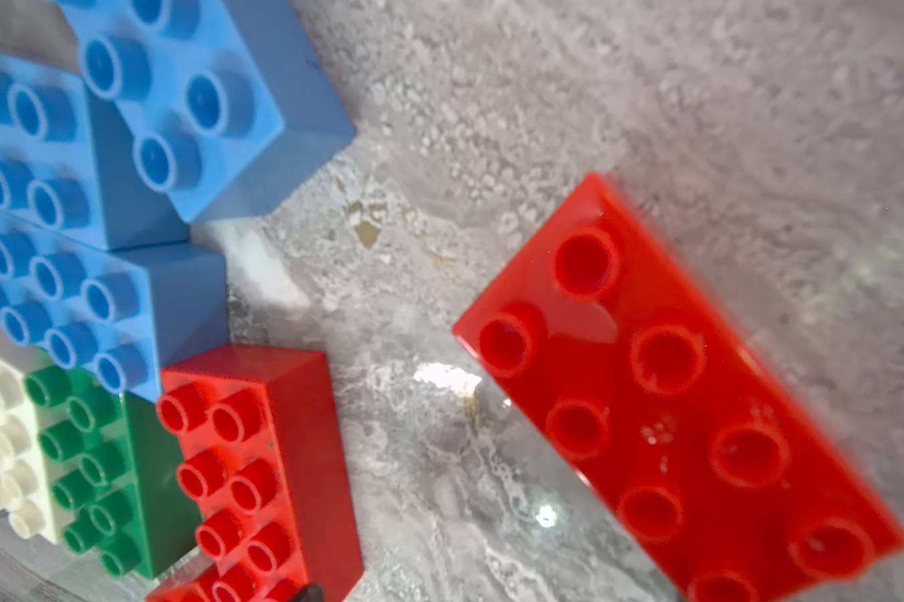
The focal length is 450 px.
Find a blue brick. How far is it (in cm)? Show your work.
Pixel: (196, 49)
Edge pixels: (117, 103), (290, 4)
Apparent span = sqrt((290 - 117)**2 + (103 - 4)**2) = 199 px
Real span ~ 3.5 cm
Depth = focal length * real span / apparent span = 450 * 3.5 / 199 = 7.9 cm
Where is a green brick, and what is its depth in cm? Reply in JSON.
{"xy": [138, 520], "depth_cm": 12.7}
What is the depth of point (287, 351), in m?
0.111
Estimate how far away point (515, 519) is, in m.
0.106
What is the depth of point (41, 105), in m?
0.083
